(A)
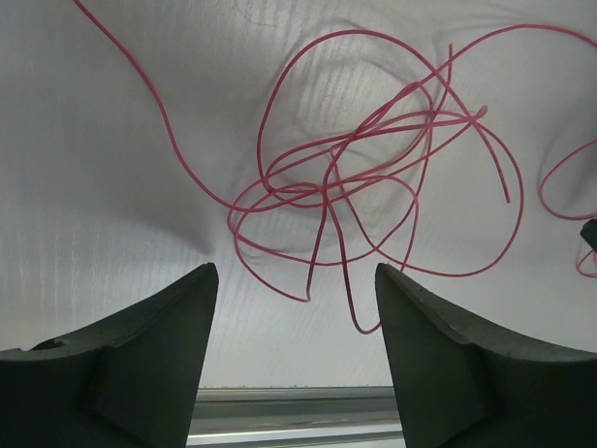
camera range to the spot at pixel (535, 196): 7in.
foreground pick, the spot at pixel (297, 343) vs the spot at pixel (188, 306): The spot at pixel (188, 306).
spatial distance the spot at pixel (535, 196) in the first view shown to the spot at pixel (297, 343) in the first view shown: 6in.
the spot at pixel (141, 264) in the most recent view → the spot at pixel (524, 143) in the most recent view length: 7in.
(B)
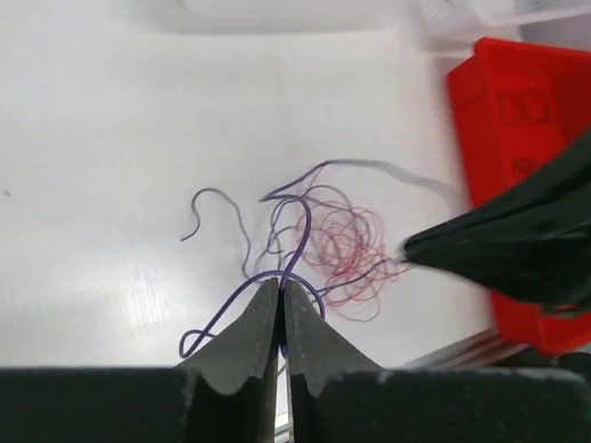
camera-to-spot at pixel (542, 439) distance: 1in.
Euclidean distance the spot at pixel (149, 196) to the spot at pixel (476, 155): 18in.
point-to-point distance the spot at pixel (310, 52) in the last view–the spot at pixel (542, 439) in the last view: 23in.
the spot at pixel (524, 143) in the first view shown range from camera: 7in.
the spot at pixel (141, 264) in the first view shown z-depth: 6in.
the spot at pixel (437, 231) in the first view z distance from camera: 7in.
